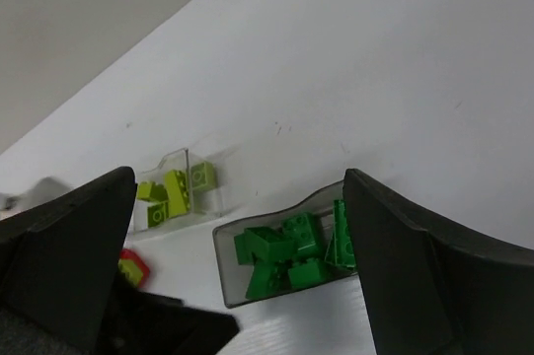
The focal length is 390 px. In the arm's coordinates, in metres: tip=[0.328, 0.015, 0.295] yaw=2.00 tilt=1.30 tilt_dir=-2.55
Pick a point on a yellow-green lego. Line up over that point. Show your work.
Yellow-green lego: at (175, 179)
Where the gripper would land: (403, 240)
Offset right in the image ≈ -0.255 m
Offset up in the image ≈ 0.084 m
Image right, in the arm's axes = (cos(yaw), sin(yaw)) = (cos(2.00), sin(2.00)) = (-0.416, 0.909)
Image up, in the arm's axes = (-sin(yaw), cos(yaw)) = (-0.909, -0.416)
Move = offset right × image right + offset up × image up = -0.255 × (-0.416, 0.909) + 0.084 × (-0.909, -0.416) = (0.030, -0.267) m
Target = tip + move = (0.328, 0.015) + (0.030, -0.267) = (0.358, -0.252) m
Distance to move = √(0.030² + (-0.267)²) = 0.269 m
Lined up before moving (within 0.02 m)? 0.269 ≥ 0.02, so no
